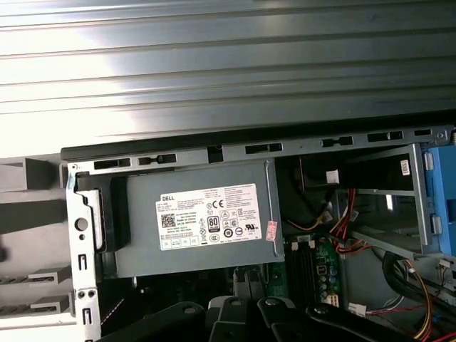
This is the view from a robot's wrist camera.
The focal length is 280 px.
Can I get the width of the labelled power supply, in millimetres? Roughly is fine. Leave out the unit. 77
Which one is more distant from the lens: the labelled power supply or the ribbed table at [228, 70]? ribbed table
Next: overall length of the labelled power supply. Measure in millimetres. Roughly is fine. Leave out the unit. 113
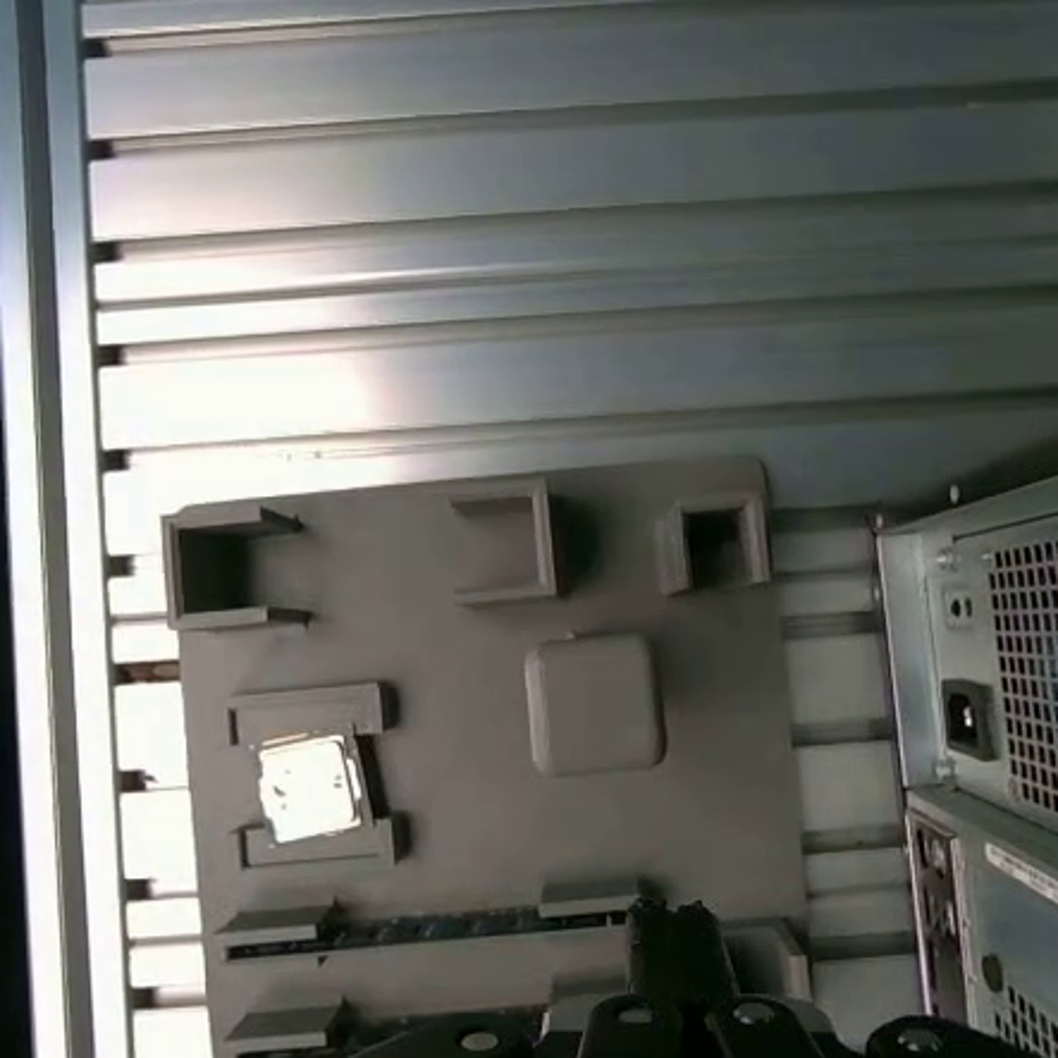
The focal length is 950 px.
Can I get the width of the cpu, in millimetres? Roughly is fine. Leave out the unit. 35
